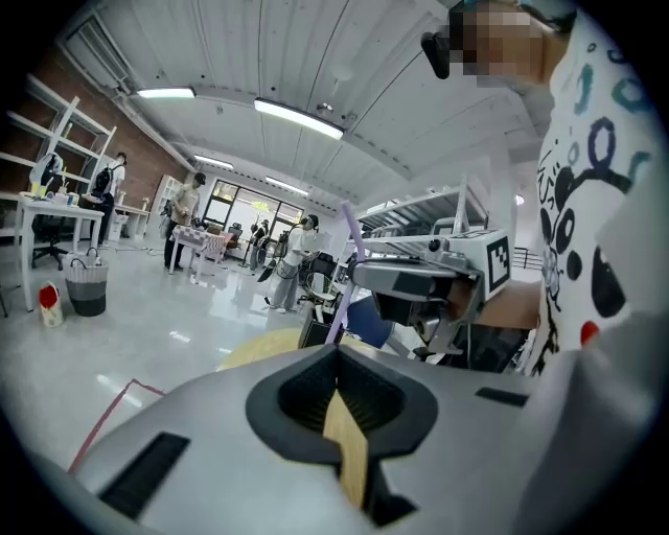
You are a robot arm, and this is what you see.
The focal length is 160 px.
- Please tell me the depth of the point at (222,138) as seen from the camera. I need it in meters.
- approximately 2.606 meters
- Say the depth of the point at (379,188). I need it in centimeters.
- approximately 328.8 centimeters
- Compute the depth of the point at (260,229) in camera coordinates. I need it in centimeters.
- approximately 413.5 centimeters
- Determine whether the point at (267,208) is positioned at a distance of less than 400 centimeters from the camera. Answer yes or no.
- no
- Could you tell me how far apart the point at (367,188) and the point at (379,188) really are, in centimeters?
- approximately 39.4 centimeters
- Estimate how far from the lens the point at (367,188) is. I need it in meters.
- approximately 3.579 meters
